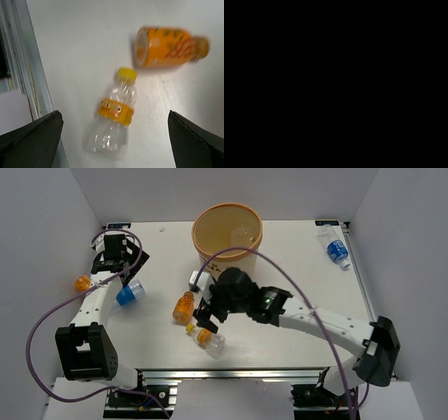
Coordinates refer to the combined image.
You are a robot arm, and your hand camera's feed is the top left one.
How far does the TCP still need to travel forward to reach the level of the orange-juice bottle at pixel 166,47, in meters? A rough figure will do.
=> 0.15 m
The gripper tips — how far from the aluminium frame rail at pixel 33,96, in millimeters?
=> 249 mm
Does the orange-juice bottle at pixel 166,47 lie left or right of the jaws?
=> right
